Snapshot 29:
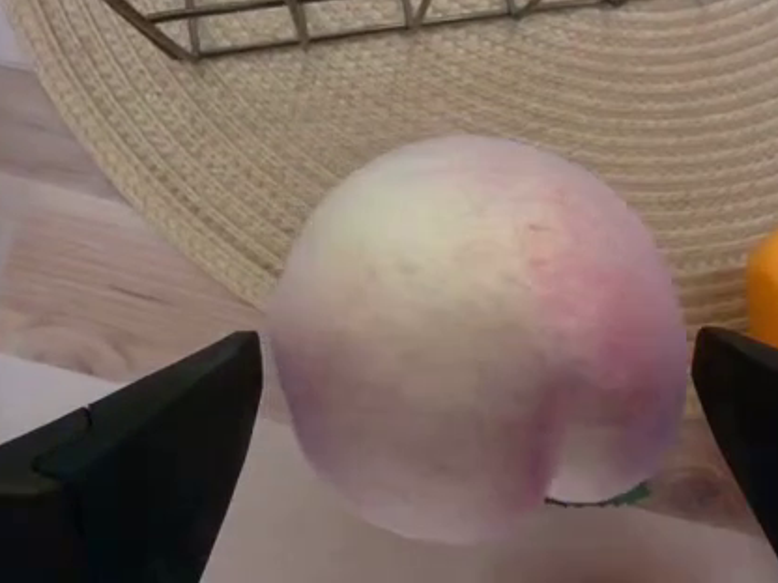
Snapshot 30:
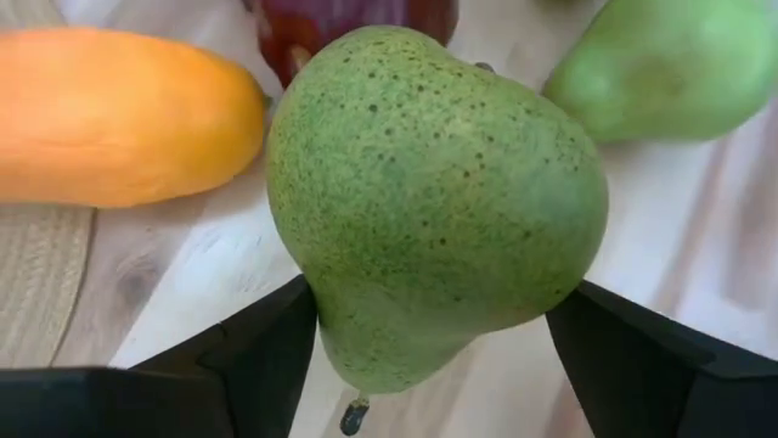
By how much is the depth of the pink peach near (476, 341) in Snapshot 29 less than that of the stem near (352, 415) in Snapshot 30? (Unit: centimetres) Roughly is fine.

7 centimetres.

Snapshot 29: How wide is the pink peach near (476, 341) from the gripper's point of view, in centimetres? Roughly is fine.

7 centimetres.

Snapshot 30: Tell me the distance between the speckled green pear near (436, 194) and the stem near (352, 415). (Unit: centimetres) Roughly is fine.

13 centimetres.

